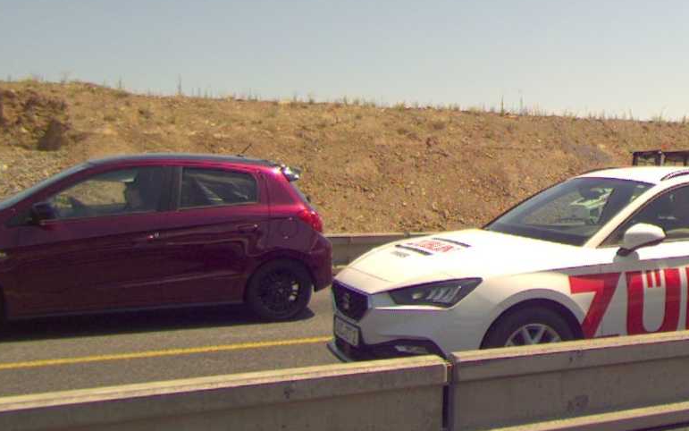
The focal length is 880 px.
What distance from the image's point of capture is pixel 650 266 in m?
5.36

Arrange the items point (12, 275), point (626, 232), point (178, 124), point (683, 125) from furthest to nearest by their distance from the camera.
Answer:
point (683, 125)
point (178, 124)
point (12, 275)
point (626, 232)

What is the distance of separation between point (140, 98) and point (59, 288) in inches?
1320

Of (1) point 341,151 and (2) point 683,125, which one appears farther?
(2) point 683,125

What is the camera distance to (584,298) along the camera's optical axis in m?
5.23

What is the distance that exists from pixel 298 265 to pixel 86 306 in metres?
1.74

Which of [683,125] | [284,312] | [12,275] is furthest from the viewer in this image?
[683,125]

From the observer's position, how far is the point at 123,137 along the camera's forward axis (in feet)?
125

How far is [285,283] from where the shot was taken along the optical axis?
8469 millimetres

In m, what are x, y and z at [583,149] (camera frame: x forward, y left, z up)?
(44.35, -12.26, 3.22)

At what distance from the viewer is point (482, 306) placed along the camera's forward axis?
5.44m

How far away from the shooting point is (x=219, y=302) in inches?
352

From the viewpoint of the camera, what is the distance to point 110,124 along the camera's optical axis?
127ft

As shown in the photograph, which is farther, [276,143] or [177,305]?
[276,143]

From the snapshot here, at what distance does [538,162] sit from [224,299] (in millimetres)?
35041

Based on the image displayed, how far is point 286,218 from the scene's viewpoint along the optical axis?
27.5 ft

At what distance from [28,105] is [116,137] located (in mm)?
4442

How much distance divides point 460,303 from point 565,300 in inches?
29.3

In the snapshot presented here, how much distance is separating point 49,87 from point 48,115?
63.6 inches

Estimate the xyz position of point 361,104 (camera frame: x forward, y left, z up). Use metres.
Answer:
(44.09, -0.90, 5.26)

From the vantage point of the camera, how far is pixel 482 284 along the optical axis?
549 cm

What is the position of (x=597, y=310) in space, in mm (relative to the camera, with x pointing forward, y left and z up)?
(5317, -1556, -582)

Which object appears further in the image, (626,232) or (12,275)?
(12,275)
